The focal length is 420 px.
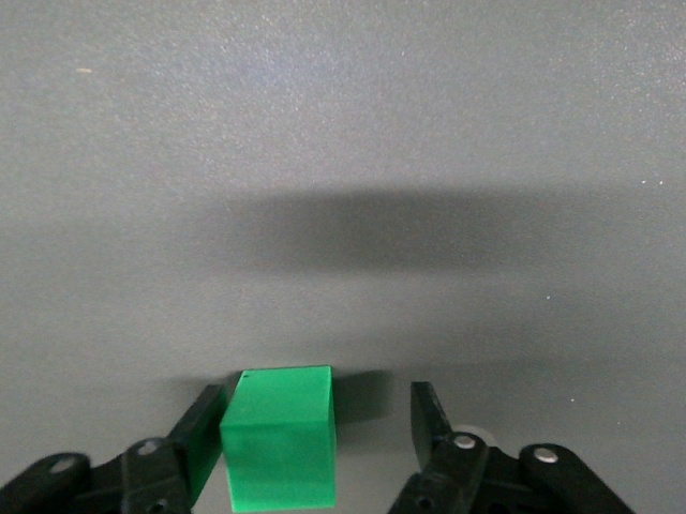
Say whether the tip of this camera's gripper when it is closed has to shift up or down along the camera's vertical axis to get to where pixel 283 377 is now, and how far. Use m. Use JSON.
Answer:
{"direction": "up", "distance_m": 0.020}

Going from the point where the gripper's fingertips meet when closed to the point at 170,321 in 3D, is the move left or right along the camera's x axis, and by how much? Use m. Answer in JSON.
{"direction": "left", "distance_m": 0.054}

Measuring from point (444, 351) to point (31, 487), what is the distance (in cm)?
12.7

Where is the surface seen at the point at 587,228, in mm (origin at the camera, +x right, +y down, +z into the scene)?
(85, -12, 146)

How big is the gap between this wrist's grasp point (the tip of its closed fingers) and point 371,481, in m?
0.04

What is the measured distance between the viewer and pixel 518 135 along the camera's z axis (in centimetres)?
13.9

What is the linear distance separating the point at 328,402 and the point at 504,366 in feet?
0.23

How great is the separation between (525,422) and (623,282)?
0.07 m

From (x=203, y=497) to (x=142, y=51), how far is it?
0.17 m

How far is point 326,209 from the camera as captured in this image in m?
0.14

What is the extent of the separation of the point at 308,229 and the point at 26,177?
97 millimetres

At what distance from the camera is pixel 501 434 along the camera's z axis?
0.540 ft

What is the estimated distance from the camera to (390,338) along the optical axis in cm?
15.5

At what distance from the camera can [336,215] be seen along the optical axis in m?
0.14

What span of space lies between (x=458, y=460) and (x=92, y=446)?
14.5 cm

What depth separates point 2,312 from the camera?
0.15 m

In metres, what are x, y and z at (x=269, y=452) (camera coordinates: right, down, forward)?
(-0.024, 0.061, 0.131)

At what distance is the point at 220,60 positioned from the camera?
132 millimetres

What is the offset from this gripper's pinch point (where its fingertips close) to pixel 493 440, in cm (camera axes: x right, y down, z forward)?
(6.9, 1.0, 0.1)

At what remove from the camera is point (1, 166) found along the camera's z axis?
0.14 metres

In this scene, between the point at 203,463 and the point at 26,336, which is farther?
the point at 26,336

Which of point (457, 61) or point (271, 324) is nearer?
point (457, 61)

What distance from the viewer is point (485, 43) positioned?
132 mm

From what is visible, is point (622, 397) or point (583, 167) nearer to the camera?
point (583, 167)

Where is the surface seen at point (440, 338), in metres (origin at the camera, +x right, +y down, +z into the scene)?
(0.035, 0.029, 0.155)
